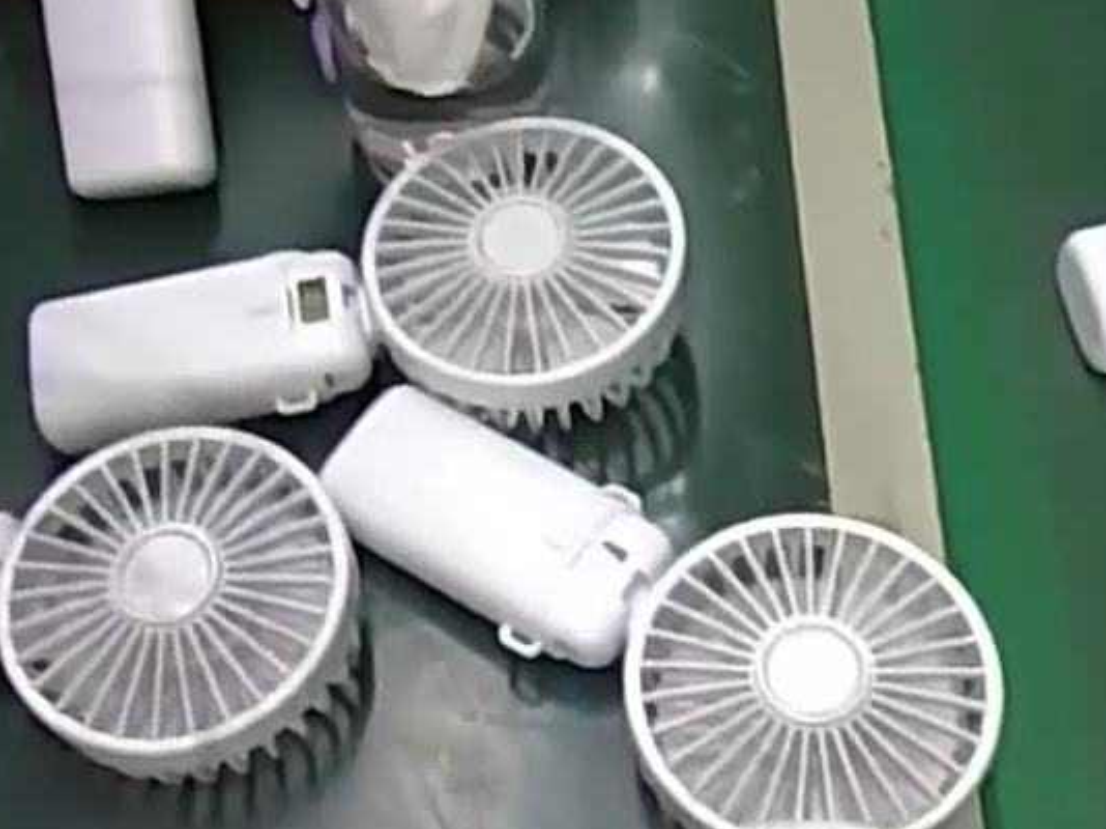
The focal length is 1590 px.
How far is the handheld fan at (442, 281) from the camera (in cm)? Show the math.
Opposite edges: (28, 318), (684, 281)
True size ~ 18.7 cm
Apparent size = sqrt((684 - 28)**2 + (318 - 281)**2) = 657 px
Distance from the camera = focal length * true size / apparent size = 1590 * 18.7 / 657 = 45.3 cm
